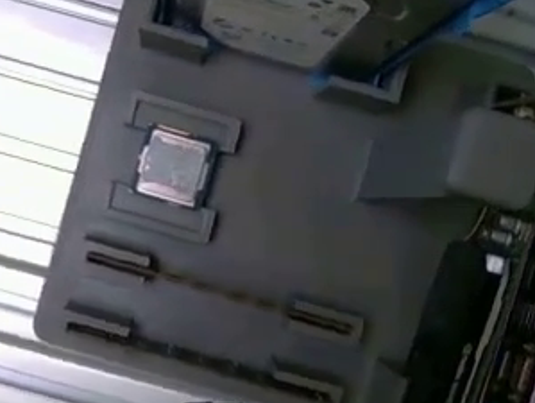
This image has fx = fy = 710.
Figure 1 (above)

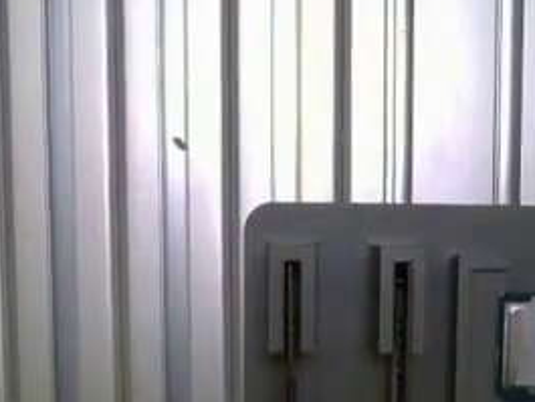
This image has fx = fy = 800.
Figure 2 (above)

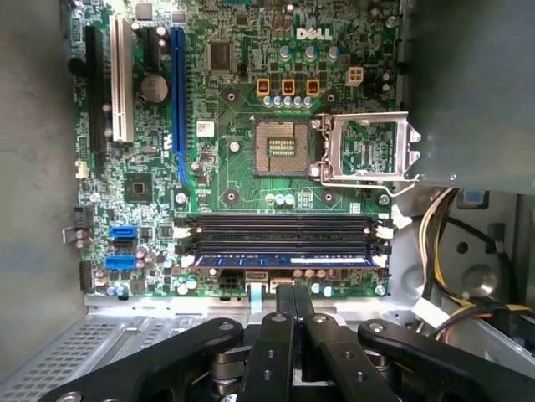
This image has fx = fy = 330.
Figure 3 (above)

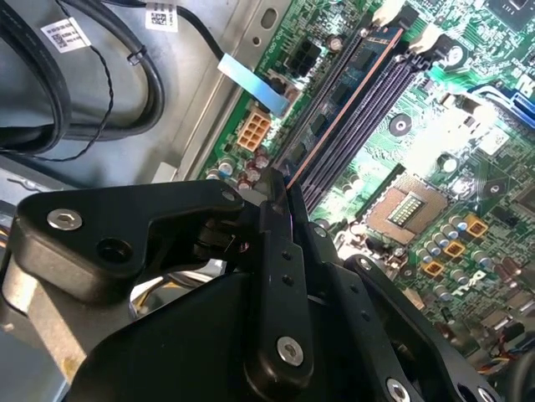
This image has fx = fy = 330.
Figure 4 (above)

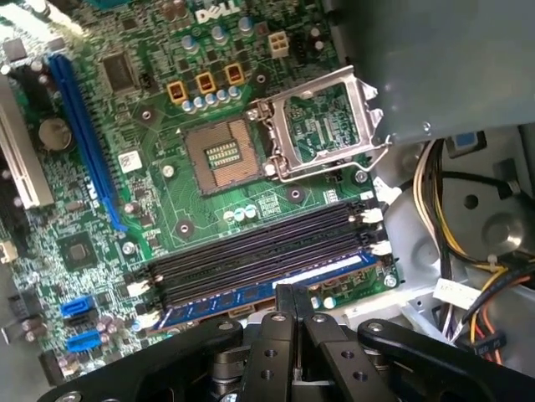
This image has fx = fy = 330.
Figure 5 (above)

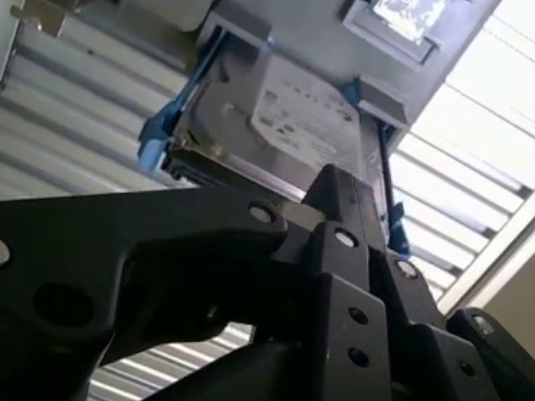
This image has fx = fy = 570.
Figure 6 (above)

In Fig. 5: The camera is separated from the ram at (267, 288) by 19.7 cm.
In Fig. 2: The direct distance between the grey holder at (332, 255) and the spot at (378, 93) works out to 6.0 cm.
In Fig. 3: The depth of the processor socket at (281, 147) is 25.0 cm.
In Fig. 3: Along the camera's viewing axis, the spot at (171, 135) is 25.0 cm out.
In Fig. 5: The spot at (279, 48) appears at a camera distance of 19.1 cm.
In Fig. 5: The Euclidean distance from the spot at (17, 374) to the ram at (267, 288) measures 16.4 cm.
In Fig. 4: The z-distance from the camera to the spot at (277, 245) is 9.6 cm.
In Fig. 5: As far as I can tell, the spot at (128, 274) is 19.7 cm from the camera.
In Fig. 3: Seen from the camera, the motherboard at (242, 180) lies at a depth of 25.4 cm.
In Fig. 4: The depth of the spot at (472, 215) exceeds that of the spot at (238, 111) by 3.2 cm.
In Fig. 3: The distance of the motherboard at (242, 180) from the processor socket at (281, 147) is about 3.9 cm.
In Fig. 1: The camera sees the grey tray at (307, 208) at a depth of 37.1 cm.
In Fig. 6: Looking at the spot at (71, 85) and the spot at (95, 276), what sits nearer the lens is the spot at (95, 276).
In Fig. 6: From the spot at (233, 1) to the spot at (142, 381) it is 33.9 cm.
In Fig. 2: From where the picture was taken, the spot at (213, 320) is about 28.6 cm away.
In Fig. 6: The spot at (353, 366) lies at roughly 7.8 cm from the camera.
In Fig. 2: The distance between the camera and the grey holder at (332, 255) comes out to 27.6 cm.
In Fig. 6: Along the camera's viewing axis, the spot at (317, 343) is 8.0 cm out.
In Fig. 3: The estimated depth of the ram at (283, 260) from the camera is 24.2 cm.
